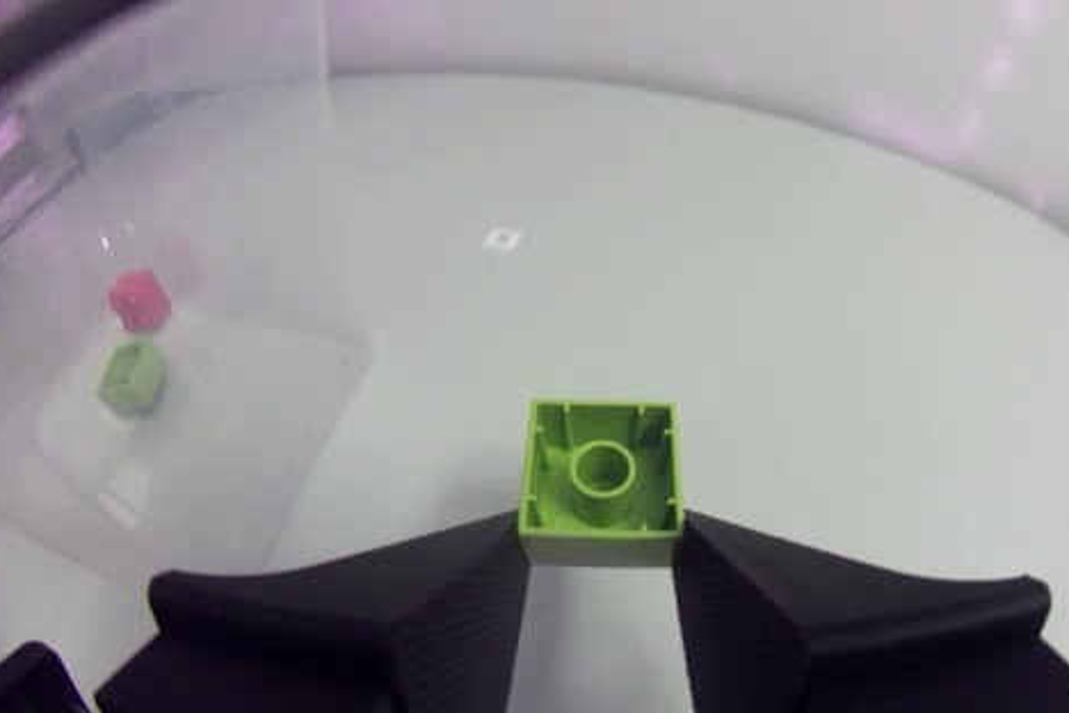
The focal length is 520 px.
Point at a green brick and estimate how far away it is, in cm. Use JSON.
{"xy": [599, 517], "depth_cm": 10.3}
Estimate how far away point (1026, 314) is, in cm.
25.4
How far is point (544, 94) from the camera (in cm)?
40.7
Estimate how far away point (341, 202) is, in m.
0.296
